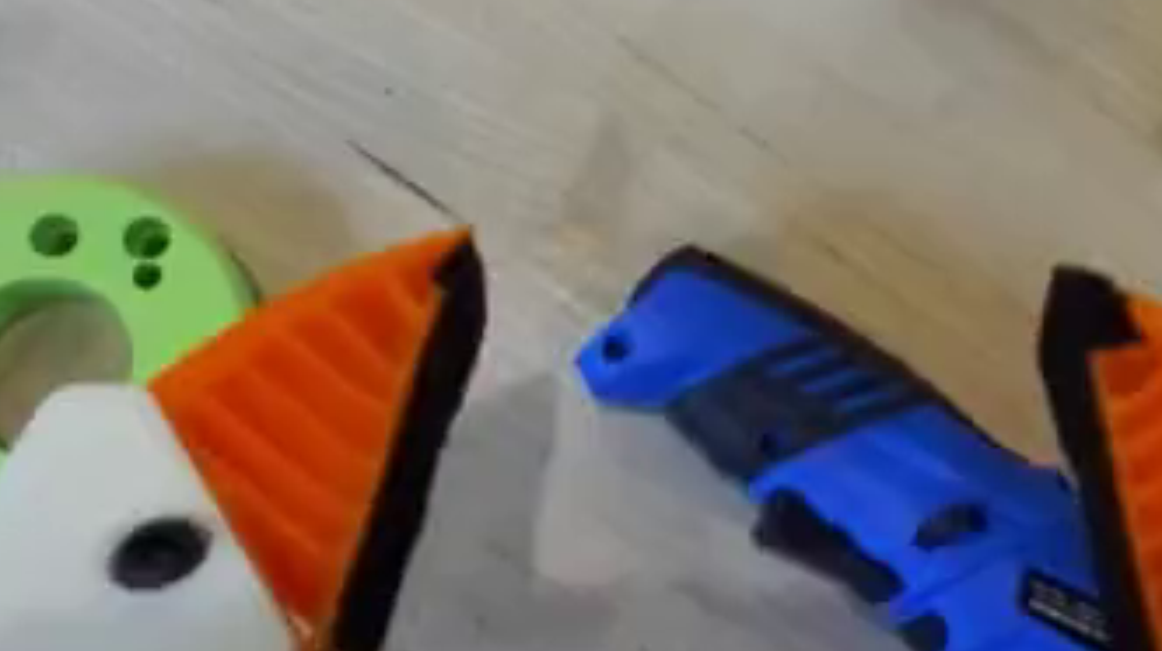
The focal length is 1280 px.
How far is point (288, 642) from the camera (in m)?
0.141
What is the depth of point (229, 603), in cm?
14.3
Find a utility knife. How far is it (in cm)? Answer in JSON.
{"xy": [862, 488], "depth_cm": 28.2}
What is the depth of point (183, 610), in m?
0.142
